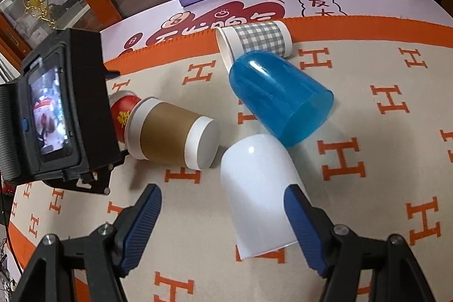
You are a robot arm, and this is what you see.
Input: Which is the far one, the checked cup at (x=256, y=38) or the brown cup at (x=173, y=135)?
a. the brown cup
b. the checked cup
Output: b. the checked cup
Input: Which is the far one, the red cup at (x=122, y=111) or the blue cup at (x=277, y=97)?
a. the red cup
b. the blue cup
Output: a. the red cup
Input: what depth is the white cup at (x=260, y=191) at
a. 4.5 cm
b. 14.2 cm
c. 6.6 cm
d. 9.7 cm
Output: b. 14.2 cm
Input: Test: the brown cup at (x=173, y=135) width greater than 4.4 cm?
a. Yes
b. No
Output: a. Yes
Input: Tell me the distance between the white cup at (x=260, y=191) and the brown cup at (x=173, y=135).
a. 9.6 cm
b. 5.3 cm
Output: a. 9.6 cm
